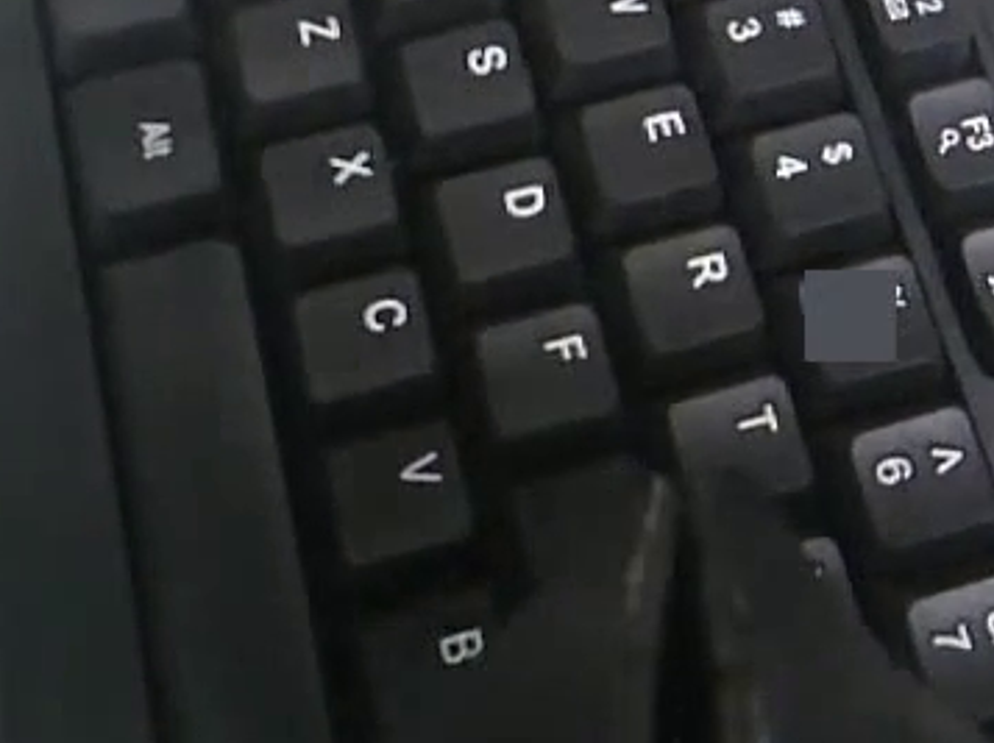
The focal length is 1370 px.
Question: Estimate the straight-line distance from the gripper tips to the keyboard at pixel (488,76).
Answer: 7.5 cm.

